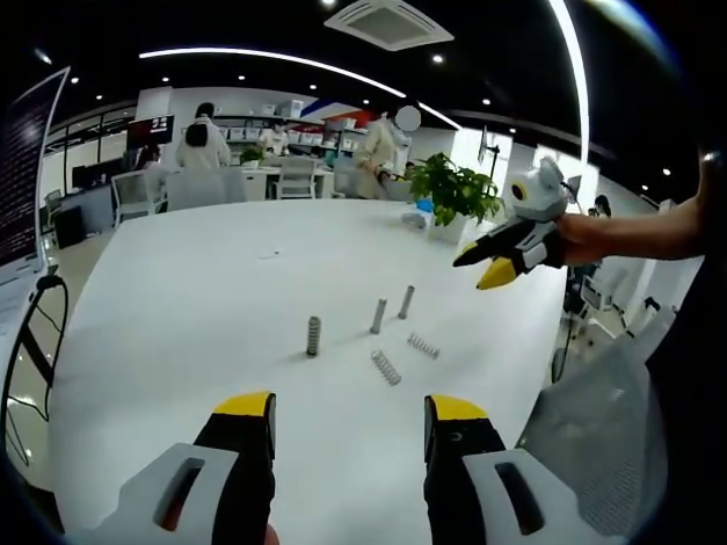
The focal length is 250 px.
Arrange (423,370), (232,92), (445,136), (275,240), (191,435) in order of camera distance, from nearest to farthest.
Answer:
(191,435)
(423,370)
(275,240)
(232,92)
(445,136)

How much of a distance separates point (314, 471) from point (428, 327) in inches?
11.41

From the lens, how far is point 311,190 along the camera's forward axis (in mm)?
3050

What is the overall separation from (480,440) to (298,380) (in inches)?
9.22

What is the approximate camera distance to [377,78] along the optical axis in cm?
371.4

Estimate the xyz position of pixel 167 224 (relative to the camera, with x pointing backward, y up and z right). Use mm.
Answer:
(-641, 178, -677)

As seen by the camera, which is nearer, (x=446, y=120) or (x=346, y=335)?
(x=346, y=335)

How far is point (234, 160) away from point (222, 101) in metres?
1.55

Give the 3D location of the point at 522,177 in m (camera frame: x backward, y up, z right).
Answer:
(-0.244, 0.120, 0.199)

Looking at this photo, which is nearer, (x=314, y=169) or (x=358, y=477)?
(x=358, y=477)

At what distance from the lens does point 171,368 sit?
0.21 m

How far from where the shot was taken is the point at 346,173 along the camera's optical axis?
2295mm

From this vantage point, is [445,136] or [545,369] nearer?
[545,369]

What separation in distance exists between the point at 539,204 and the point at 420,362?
0.26 metres

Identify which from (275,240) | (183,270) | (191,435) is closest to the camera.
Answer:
(191,435)

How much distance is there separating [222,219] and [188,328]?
57.4cm

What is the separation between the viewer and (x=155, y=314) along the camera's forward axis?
0.28 meters

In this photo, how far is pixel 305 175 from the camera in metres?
2.93

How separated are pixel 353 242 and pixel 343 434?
22.07 inches

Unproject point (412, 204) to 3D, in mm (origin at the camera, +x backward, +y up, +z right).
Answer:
(-1648, 475, 341)

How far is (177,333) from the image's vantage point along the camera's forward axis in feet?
0.87

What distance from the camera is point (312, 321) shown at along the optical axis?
0.891 feet

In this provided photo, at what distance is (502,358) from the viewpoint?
1.128ft
